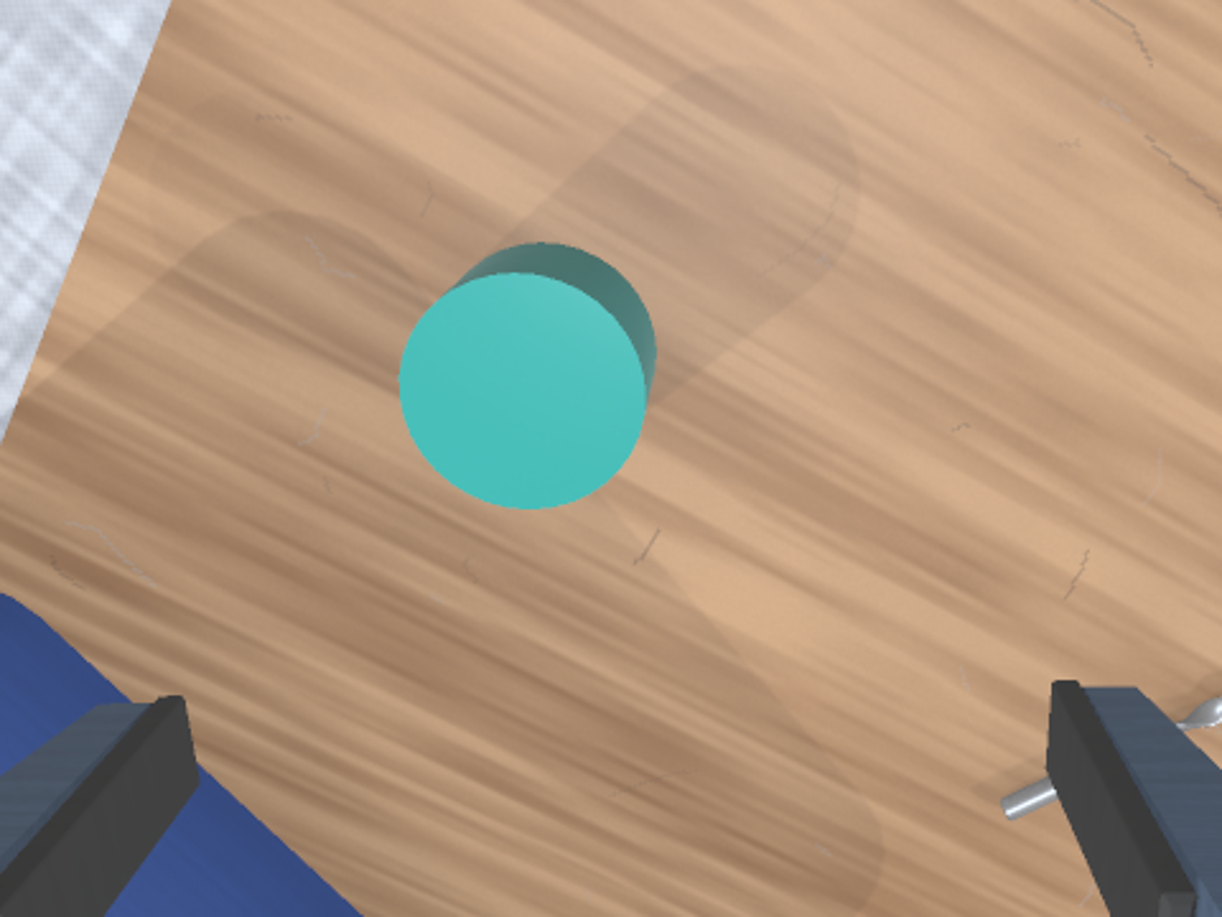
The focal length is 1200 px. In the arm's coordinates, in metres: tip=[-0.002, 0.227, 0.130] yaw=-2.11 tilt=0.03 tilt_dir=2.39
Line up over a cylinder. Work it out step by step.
Cylinder: at (530, 378)
Where the gripper would land: (680, 365)
Error right in the image ≈ -0.021 m
Error up in the image ≈ 0.006 m
Image right, in the arm's axes = (cos(yaw), sin(yaw)) = (cos(-2.11), sin(-2.11)) = (-0.513, -0.858)
Image up, in the arm's axes = (-sin(yaw), cos(yaw)) = (0.858, -0.513)
Move = error right * image right + error up * image up = -0.021 * (-0.513, -0.858) + 0.006 * (0.858, -0.513) = (0.016, 0.015) m
Goal = tip + move = (-0.002, 0.227) + (0.016, 0.015) = (0.014, 0.242) m
Length of the move = sqrt(0.016^2 + 0.015^2) = 0.022 m
Lined up before the move (within 0.02 m)? 0.022 >= 0.02, so no
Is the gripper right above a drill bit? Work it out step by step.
Drill bit: at (1197, 719)
Where the gripper would land: (680, 365)
Error right in the image ≈ 0.090 m
Error up in the image ≈ -0.067 m
Image right, in the arm's axes = (cos(yaw), sin(yaw)) = (cos(-2.11), sin(-2.11)) = (-0.513, -0.858)
Image up, in the arm's axes = (-sin(yaw), cos(yaw)) = (0.858, -0.513)
Move = error right * image right + error up * image up = 0.090 * (-0.513, -0.858) + (-0.067) * (0.858, -0.513) = (-0.104, -0.043) m
Goal = tip + move = (-0.002, 0.227) + (-0.104, -0.043) = (-0.106, 0.184) m
Length of the move = sqrt((-0.104)^2 + (-0.043)^2) = 0.113 m
Lined up (within 0.02 m)? 0.113 >= 0.02, so no
